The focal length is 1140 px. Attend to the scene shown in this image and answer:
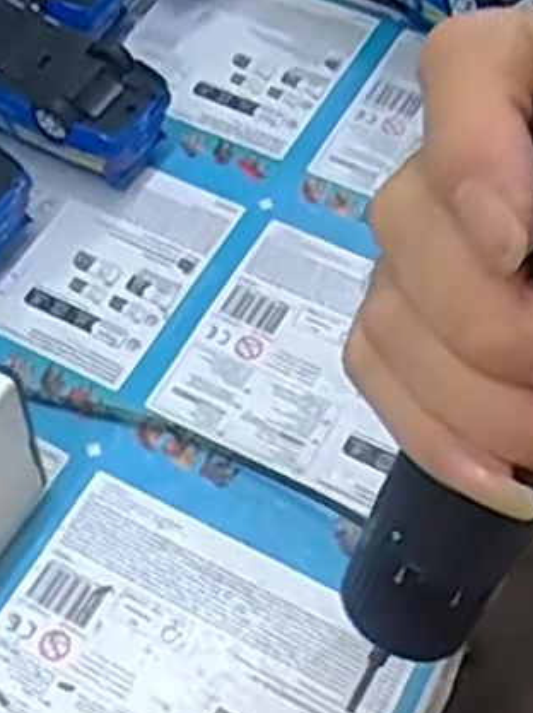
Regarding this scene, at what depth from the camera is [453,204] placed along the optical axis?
0.653 feet

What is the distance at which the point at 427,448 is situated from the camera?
227 millimetres

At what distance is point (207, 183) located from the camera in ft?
1.676

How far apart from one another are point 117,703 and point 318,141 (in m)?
0.276

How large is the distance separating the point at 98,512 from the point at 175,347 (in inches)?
3.17

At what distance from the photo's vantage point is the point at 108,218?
1.631ft

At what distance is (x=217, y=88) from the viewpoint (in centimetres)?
54.8

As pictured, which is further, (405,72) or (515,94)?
(405,72)

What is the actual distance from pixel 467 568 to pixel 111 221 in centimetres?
28.5

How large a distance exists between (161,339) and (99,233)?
61mm

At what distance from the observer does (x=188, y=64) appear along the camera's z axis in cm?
55.3

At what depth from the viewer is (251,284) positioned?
1.570ft

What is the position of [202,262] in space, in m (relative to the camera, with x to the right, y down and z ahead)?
(-0.028, -0.040, 0.484)

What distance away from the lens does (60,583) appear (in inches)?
15.78

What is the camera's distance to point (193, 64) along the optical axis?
1.816ft

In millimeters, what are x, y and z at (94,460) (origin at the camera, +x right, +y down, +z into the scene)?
(-65, 40, 429)

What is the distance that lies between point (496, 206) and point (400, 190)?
2.9 cm

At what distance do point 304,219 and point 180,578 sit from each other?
177mm

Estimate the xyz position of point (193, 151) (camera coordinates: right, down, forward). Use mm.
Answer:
(-34, -94, 520)
